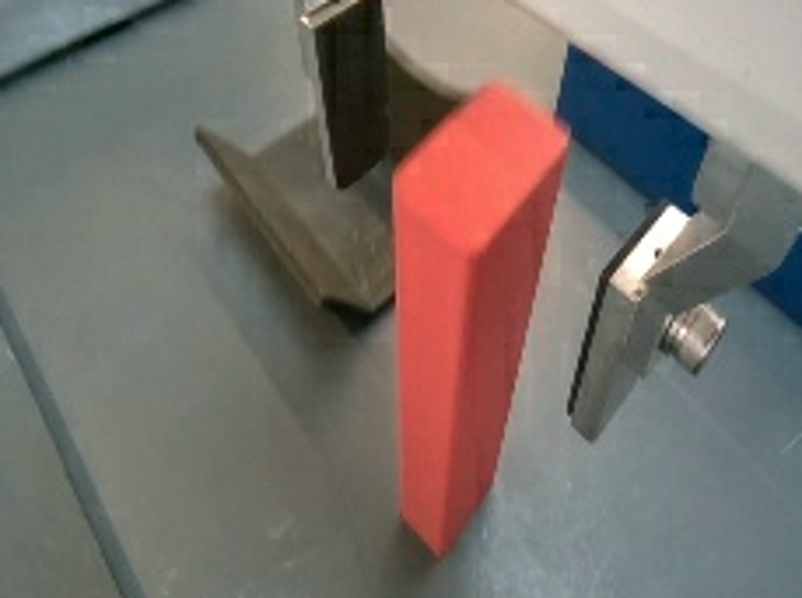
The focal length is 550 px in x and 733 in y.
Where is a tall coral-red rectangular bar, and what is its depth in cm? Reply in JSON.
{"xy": [474, 204], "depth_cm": 12.4}
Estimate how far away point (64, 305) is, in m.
0.293
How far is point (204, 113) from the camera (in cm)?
36.1
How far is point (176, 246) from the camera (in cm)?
31.2
